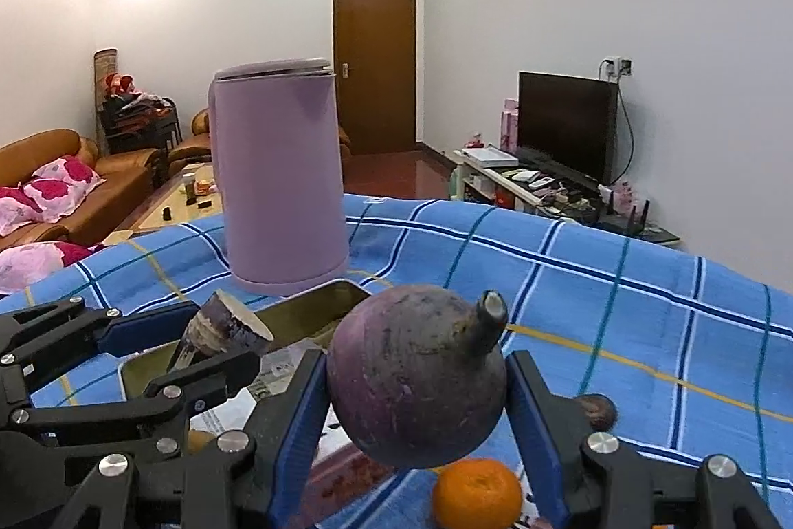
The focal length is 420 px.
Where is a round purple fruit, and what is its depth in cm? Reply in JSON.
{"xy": [415, 368], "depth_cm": 9.4}
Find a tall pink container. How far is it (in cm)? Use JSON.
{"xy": [273, 113], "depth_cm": 34.7}
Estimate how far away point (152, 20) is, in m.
3.230
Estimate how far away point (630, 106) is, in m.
1.570
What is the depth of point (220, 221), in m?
0.520
